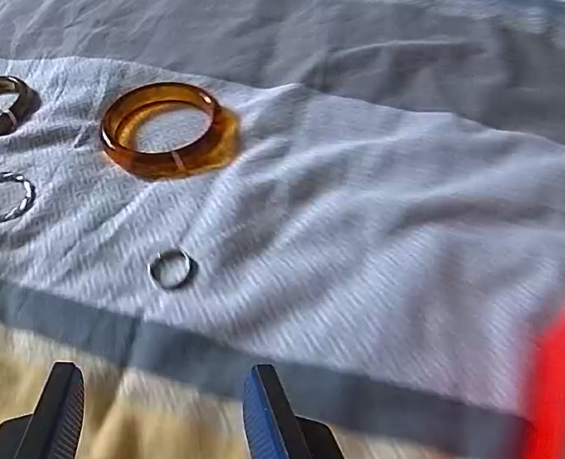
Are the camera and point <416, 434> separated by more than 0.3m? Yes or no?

No.

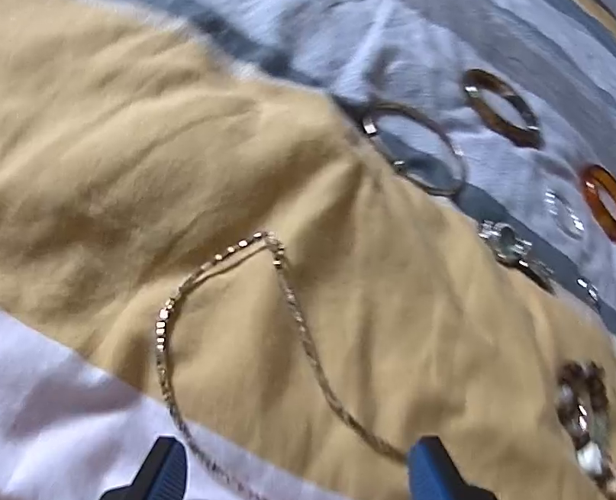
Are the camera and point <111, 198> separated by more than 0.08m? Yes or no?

Yes.

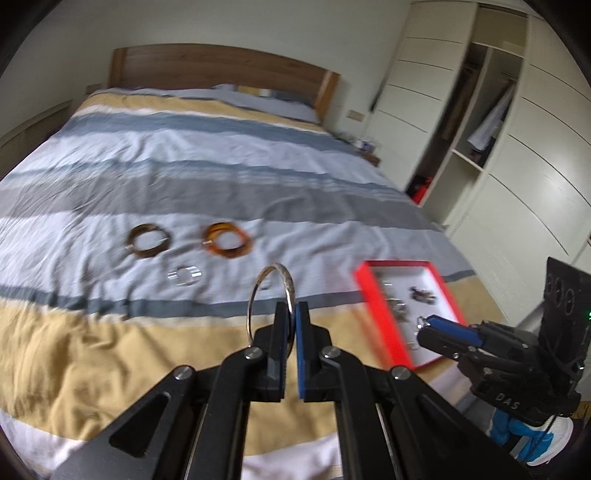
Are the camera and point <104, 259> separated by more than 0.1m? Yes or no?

Yes.

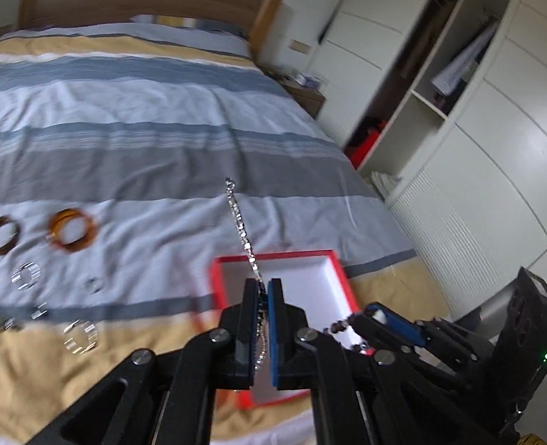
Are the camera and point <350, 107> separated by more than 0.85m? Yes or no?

Yes.

